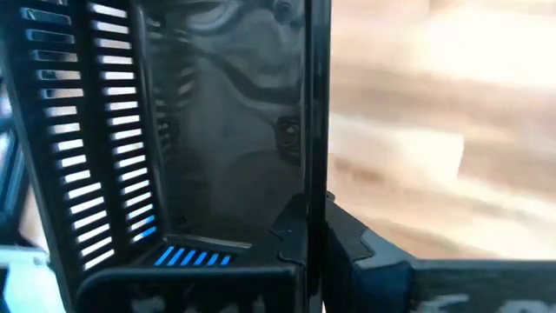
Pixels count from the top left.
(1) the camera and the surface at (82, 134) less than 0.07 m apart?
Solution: No
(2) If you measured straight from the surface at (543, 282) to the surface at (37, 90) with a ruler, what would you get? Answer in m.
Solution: Best guess: 0.200 m.
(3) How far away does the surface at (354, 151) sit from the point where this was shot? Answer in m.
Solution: That's 0.280 m.
